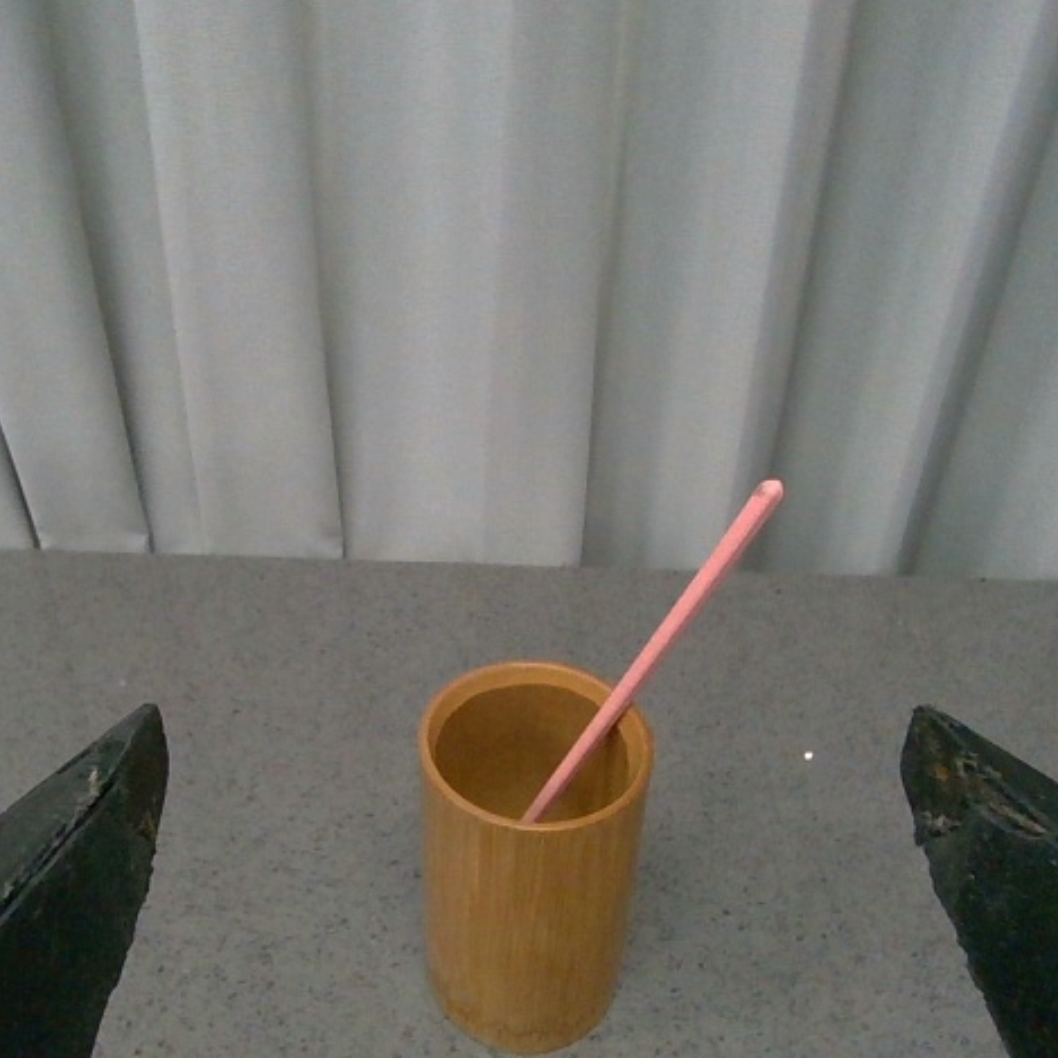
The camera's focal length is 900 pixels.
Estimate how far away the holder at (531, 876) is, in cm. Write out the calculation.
Physical size ≈ 7.3 cm
Edges: (425, 857), (637, 857)
Apparent size = 637 − 425 = 212 px
Depth = focal length × physical size / apparent size = 900 × 7.3 / 212 = 31.0 cm
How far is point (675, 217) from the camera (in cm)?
53.7
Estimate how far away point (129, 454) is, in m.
0.617
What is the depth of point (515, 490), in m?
0.603
